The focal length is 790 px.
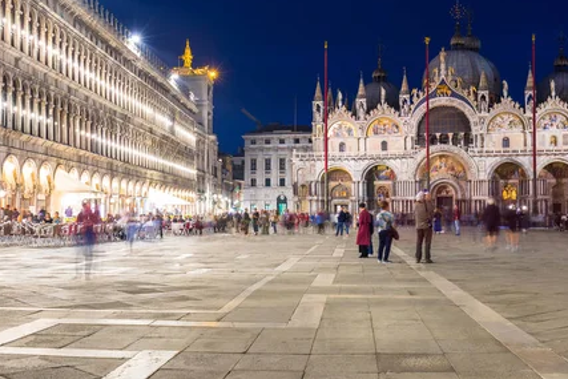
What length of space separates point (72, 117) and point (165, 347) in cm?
4521

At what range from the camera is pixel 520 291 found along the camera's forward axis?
12.1 metres

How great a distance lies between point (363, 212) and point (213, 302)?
1112cm

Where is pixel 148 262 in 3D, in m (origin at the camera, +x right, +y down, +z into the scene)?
(-3.38, 1.82, 19.48)

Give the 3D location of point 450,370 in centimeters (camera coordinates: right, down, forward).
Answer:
(128, 140, 620)

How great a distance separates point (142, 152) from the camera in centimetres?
6888

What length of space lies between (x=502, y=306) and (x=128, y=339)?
5138mm

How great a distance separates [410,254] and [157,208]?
4724 centimetres

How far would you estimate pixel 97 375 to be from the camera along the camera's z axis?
19.2 feet

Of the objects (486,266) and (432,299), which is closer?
(432,299)

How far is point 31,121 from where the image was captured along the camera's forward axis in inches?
1688

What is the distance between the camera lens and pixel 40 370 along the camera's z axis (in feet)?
19.8

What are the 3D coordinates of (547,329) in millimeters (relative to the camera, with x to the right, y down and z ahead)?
(2730, 1451, 8367)

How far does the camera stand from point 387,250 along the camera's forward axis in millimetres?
19878

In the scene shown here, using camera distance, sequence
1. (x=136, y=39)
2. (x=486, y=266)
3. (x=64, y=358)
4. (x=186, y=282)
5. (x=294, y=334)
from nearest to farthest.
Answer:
(x=64, y=358), (x=294, y=334), (x=186, y=282), (x=486, y=266), (x=136, y=39)

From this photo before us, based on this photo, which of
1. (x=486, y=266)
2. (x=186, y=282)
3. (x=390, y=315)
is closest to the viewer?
(x=390, y=315)

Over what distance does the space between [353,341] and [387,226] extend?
1278 centimetres

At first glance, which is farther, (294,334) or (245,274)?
(245,274)

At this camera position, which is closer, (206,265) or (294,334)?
(294,334)

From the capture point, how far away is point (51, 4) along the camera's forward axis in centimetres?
4734

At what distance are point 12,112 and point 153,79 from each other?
114 feet

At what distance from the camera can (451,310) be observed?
9942 mm

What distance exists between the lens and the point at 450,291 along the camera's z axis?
40.1 feet
